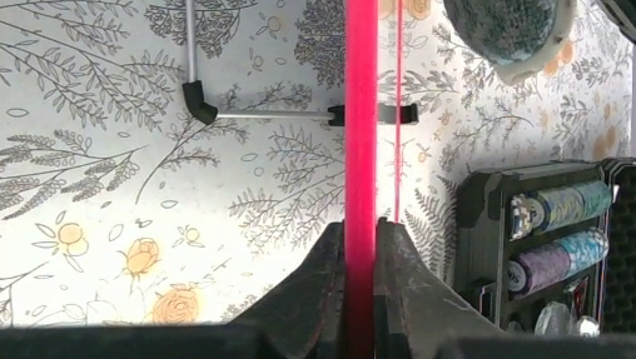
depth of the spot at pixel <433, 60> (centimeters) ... 43.2
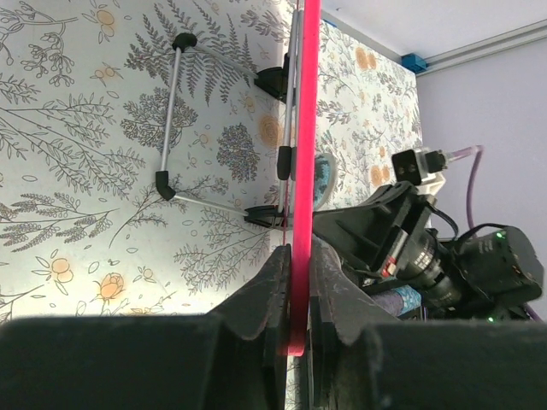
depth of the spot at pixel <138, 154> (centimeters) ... 31.2
